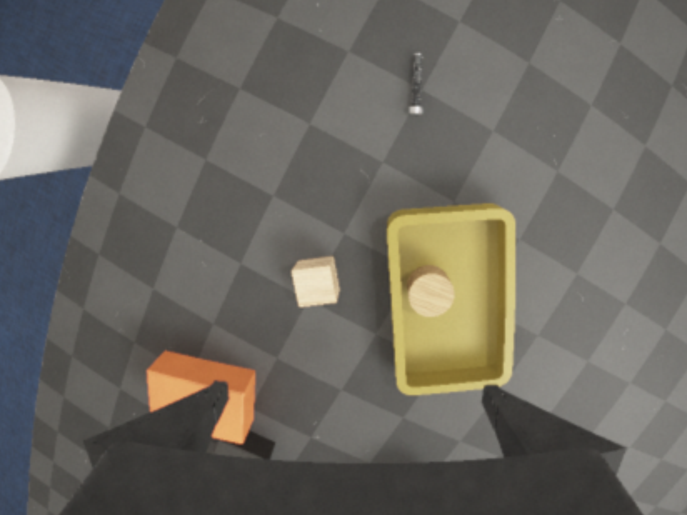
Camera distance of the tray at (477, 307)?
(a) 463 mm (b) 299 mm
b
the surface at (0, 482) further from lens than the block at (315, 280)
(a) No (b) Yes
b
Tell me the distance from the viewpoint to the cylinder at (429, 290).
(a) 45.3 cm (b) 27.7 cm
b
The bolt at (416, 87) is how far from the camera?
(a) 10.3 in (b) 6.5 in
a
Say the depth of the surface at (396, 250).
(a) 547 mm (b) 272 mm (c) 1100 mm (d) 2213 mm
b
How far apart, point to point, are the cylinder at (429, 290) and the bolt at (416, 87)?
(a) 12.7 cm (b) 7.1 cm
a
